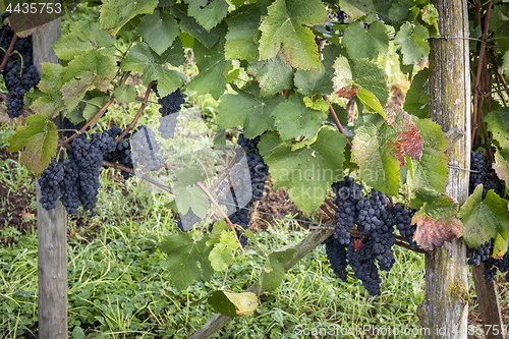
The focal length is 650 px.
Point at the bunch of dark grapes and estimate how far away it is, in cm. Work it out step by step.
Location: (370, 236)
Opposite edges: (361, 185), (370, 293)
Size in pixels = √((370 - 361)² + (293 - 185)²) = 108 px
Real size ≈ 24.5 cm
Depth = focal length · real size / size in pixels = 650 · 24.5 / 108 = 147.5 cm
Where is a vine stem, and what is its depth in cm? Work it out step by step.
Location: (97, 113)
Opposite edges: (64, 146), (129, 71)
Size in pixels = √((129 - 64)² + (146 - 71)²) = 99 px
Real size ≈ 21.6 cm
Depth = focal length · real size / size in pixels = 650 · 21.6 / 99 = 141.8 cm
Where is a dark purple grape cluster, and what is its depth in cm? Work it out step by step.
Location: (76, 174)
Opposite edges: (50, 209), (105, 131)
Size in pixels = √((105 - 50)² + (209 - 131)²) = 95 px
Real size ≈ 21.2 cm
Depth = focal length · real size / size in pixels = 650 · 21.2 / 95 = 145.1 cm
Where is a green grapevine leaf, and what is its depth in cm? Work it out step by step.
Location: (308, 168)
Opposite edges: (276, 188), (344, 136)
Size in pixels = √((344 - 276)² + (188 - 136)²) = 86 px
Real size ≈ 17.4 cm
Depth = focal length · real size / size in pixels = 650 · 17.4 / 86 = 131.5 cm
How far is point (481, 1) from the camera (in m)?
1.59
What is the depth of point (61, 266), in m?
1.70
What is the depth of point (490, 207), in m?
1.49
